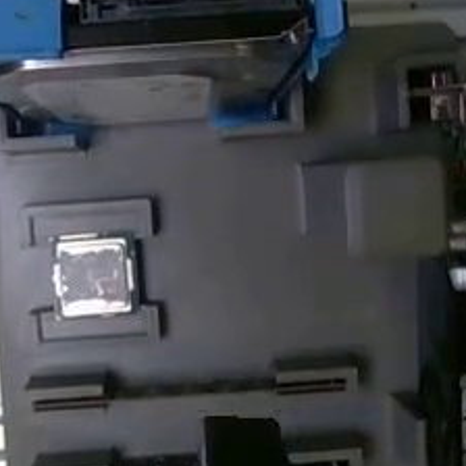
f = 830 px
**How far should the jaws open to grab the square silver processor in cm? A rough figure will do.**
Approximately 3 centimeters.

